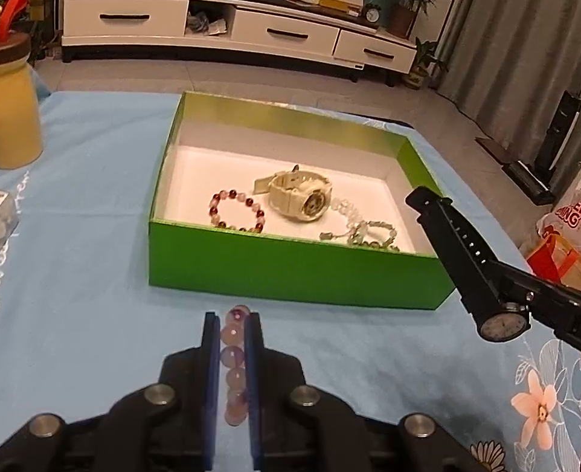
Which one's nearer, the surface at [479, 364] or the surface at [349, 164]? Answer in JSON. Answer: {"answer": "surface at [479, 364]"}
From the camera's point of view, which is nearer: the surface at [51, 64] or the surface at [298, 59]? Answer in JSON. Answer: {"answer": "surface at [51, 64]"}
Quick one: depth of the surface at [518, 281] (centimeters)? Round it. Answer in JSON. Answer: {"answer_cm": 18}
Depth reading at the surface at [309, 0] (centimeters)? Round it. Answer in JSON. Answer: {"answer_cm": 183}
